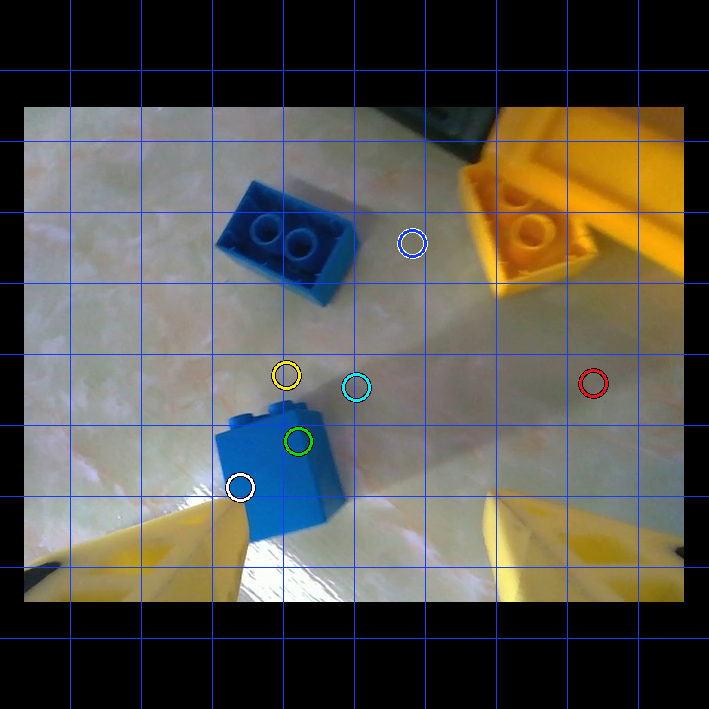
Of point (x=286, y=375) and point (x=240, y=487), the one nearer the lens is point (x=240, y=487).
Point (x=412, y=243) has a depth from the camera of 169 millimetres.
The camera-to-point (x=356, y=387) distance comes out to 165 millimetres.
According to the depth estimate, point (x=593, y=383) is 148 millimetres from the camera.
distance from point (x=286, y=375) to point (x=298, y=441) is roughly 44 millimetres
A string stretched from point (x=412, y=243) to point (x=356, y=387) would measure 65 millimetres.
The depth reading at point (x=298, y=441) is 135 millimetres.
